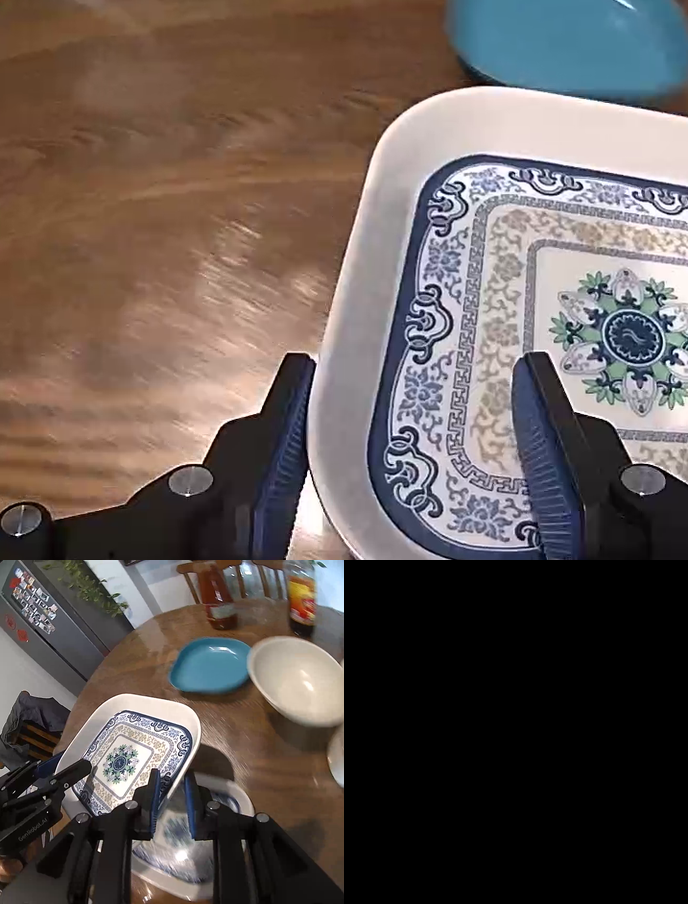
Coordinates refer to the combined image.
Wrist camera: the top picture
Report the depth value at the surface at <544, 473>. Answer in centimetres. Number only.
9.1
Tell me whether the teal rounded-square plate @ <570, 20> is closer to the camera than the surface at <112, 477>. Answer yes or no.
No.
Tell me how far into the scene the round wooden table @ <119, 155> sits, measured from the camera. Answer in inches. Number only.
10.5
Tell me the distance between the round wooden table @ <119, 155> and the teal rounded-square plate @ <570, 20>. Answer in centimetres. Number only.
24.9
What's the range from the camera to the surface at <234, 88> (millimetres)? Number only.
282
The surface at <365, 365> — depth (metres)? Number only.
0.129
